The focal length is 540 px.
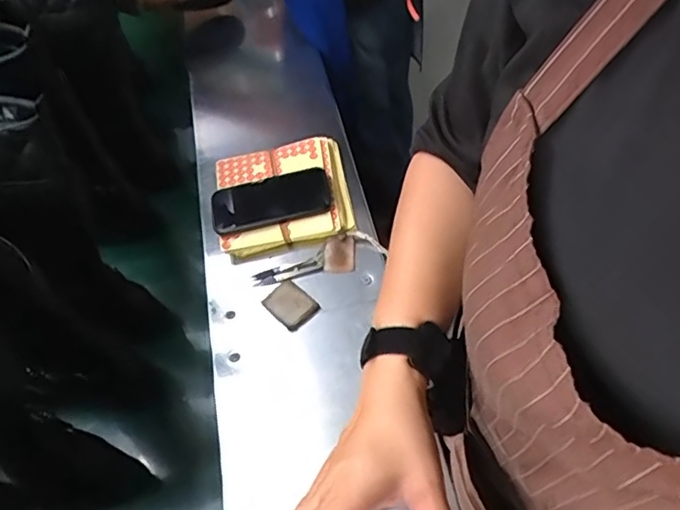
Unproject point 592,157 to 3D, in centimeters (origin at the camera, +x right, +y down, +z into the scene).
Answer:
(9.9, -3.9, 21.4)

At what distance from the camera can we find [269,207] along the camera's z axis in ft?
2.518

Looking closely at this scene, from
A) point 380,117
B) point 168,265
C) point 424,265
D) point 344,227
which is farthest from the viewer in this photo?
point 380,117

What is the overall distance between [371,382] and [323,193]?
0.430m

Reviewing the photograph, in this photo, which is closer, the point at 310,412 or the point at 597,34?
the point at 597,34

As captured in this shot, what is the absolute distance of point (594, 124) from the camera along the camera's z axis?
0.217 m

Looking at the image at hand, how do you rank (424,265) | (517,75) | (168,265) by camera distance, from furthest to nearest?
1. (168,265)
2. (424,265)
3. (517,75)

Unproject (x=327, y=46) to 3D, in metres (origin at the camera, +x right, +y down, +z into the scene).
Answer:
(-0.023, -0.386, 1.006)

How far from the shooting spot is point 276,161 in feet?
2.695

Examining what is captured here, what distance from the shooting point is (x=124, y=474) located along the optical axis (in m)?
0.659

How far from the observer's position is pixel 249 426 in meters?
0.635

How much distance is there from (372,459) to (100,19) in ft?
2.225

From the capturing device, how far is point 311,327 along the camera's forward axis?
69.4 centimetres

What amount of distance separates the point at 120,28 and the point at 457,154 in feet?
2.082

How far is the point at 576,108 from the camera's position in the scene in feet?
0.732

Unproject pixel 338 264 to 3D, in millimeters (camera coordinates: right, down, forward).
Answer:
(-3, 13, 731)

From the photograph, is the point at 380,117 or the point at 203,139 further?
the point at 380,117

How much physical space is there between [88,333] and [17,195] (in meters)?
0.163

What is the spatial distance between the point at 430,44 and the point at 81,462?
1150 millimetres

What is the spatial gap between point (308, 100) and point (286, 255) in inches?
21.39

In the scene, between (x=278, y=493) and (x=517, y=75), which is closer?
(x=517, y=75)

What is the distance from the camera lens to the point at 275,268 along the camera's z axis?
2.454ft

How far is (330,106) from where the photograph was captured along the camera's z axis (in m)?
1.208
